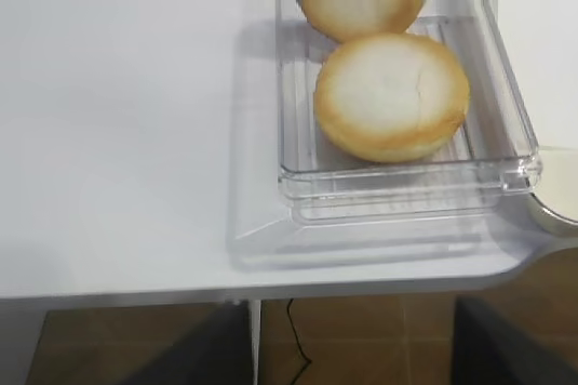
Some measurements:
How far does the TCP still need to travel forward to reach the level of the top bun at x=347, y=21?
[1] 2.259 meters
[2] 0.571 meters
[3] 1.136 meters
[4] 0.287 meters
4
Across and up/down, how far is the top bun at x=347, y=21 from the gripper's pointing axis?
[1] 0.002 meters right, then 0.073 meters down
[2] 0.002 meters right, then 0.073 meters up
2
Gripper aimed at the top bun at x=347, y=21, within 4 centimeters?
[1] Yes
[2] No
2
